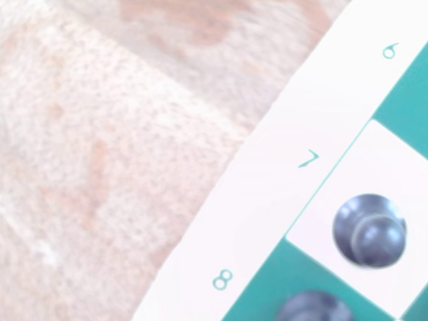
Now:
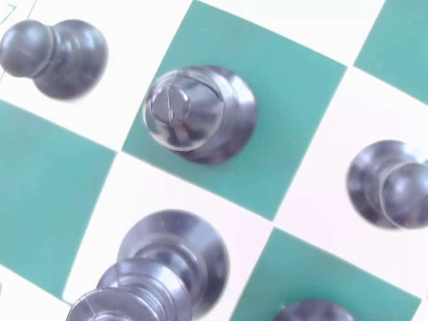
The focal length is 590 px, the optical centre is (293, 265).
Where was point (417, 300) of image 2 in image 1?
out of view
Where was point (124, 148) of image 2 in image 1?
[403, 318]
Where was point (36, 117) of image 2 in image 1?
[326, 271]
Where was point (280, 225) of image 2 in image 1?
out of view
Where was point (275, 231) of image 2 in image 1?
out of view
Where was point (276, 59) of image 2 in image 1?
out of view
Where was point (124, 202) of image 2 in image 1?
out of view
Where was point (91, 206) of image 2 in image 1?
out of view
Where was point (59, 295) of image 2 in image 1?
out of view
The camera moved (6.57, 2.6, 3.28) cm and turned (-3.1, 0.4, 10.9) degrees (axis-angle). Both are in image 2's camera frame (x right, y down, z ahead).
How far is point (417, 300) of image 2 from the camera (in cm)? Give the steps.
Match in image 1: out of view, so can't triangulate
Estimated depth ≈ 12.9 cm
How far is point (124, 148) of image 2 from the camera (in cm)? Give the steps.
Match in image 1: (403, 318)
Lens distortion: too large to triangulate
Estimated depth ≈ 12.1 cm
